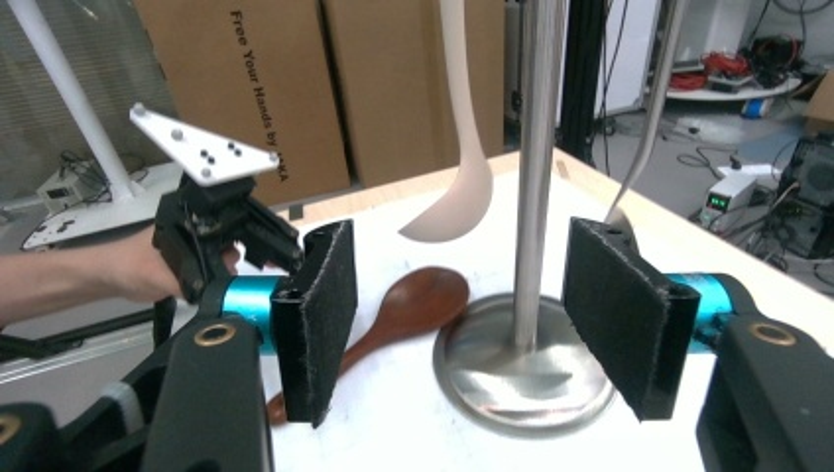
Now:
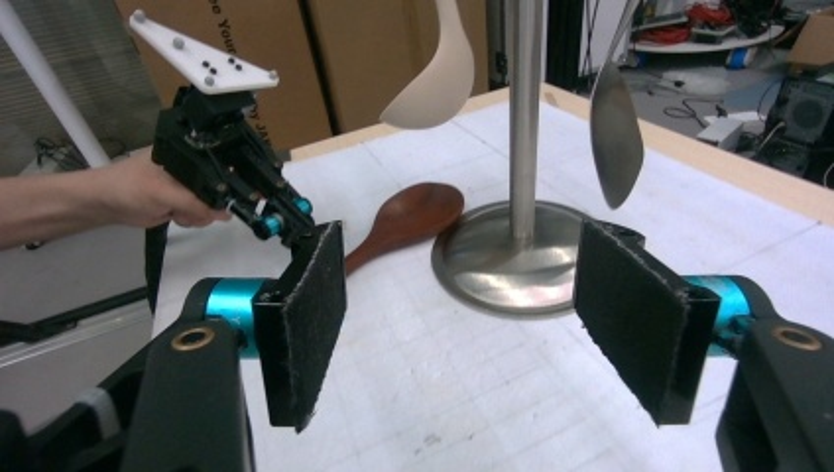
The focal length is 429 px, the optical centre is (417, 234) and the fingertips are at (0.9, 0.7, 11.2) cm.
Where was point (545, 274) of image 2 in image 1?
[546, 382]
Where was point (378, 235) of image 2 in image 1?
[382, 325]
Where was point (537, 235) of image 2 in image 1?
[540, 336]
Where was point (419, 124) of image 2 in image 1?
[436, 240]
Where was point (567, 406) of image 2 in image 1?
out of view
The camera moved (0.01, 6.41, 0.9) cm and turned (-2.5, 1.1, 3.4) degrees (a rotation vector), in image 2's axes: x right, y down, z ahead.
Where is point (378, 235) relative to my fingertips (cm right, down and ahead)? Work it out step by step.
Match in image 1: (382, 325)
Lens distortion: small
Without the rotation = (382, 325) rotated by (2.5, -1.1, -3.4) degrees = (379, 308)
Disparity in y = 308 − 235 = 73 px
Pixels from centre = 308 − 234 = 74 px
Depth = (focal length × move down − pixels from centre × move ahead) ÷ disparity = (429 × 6.41 − 74 × 0.9) ÷ 73 = (2749.89 − 66.6) ÷ 73 = 2683.29 ÷ 73 = 36.8 cm
Right of the camera = (x − centre x) × depth ÷ focal length = (378 − 417) × 36.8 ÷ 429 = -3.3 cm
Down from the camera = (y − centre y) × depth ÷ focal length = (235 − 234) × 36.8 ÷ 429 = 0.1 cm
Offset = (right, down, depth) − fingertips = (-3.3, 0.1, 36.8) − (0.9, 0.7, 11.2) = (-4.2, -0.6, 25.6) cm
Would the fingertips close on that exact spot? no
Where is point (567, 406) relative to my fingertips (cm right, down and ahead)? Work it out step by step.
Match in image 1: out of view, so can't triangulate
Estimated depth ≈ 23.8 cm
Right of the camera = (x − centre x) × depth ÷ focal length = (567 − 417) × 23.8 ÷ 429 = 8.3 cm
Down from the camera = (y − centre y) × depth ÷ focal length = (406 − 234) × 23.8 ÷ 429 = 9.5 cm
Offset = (right, down, depth) − fingertips = (8.3, 9.5, 23.8) − (0.9, 0.7, 11.2) = (7.4, 8.8, 12.6) cm
Would the fingertips close on that exact spot? no
